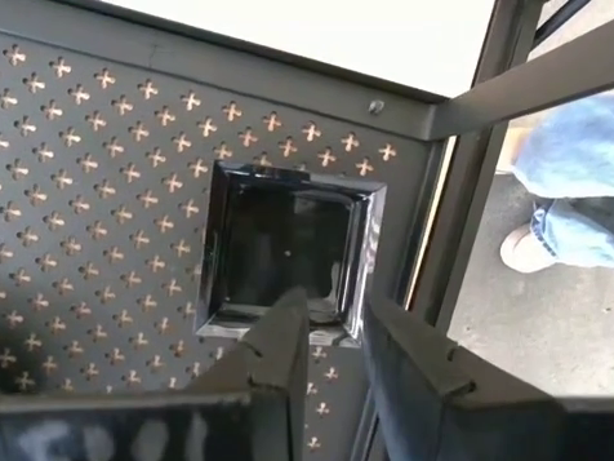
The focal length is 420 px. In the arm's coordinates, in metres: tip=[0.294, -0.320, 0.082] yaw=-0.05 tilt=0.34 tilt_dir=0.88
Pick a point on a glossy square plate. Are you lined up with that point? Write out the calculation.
Glossy square plate: at (288, 264)
Going straight down, the gripper lands at: (296, 271)
Gap right in the picture ≈ -0.003 m
Gap up in the picture ≈ 0.003 m
Picture right, in the arm's axes = (cos(yaw), sin(yaw)) = (cos(-0.05), sin(-0.05)) = (0.999, -0.050)
Picture up, in the arm's axes = (-sin(yaw), cos(yaw)) = (0.050, 0.999)
Move = gap right × picture right + gap up × picture up = -0.003 × (0.999, -0.050) + 0.003 × (0.050, 0.999) = (-0.003, 0.003) m
Target = tip + move = (0.294, -0.320) + (-0.003, 0.003) = (0.291, -0.317) m
Distance to move = √((-0.003)² + 0.003²) = 0.004 m
Lined up (within 0.02 m)? 0.004 < 0.02, so yes
